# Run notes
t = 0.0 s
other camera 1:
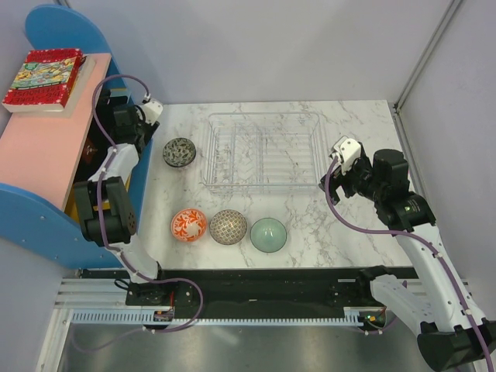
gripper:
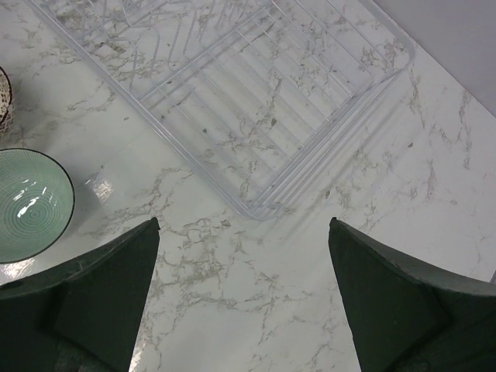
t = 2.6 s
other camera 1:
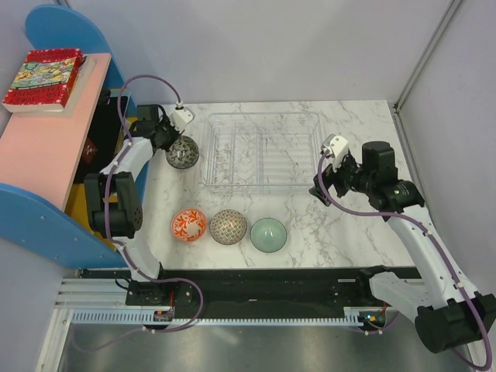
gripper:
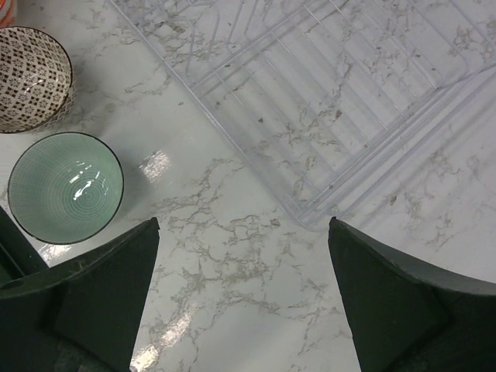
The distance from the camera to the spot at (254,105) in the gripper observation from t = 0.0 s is 17.2 in.
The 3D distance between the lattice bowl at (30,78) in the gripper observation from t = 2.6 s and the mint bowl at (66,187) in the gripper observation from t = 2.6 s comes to 5.6 in.
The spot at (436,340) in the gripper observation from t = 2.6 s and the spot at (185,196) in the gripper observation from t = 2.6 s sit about 12.5 in from each other.
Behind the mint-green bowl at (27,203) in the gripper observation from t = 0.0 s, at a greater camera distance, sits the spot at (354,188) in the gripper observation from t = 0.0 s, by 4.5 in.
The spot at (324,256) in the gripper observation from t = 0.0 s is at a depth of 16.0 in.
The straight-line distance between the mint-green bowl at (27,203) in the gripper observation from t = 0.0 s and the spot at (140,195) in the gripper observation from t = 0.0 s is 4.6 in.
